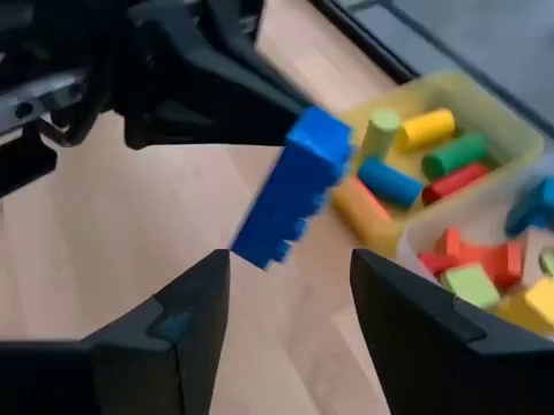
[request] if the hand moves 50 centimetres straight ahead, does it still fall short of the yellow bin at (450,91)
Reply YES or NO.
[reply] NO
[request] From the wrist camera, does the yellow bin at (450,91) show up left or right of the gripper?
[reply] Right!
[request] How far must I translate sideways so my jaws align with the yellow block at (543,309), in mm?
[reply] Estimate: 191 millimetres to the right.
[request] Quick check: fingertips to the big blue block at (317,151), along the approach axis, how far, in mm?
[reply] I'd say 25 millimetres.
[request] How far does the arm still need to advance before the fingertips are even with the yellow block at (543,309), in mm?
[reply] Close to 127 millimetres.
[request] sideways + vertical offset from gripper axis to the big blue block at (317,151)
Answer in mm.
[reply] Shift 9 millimetres to the right and 31 millimetres up.
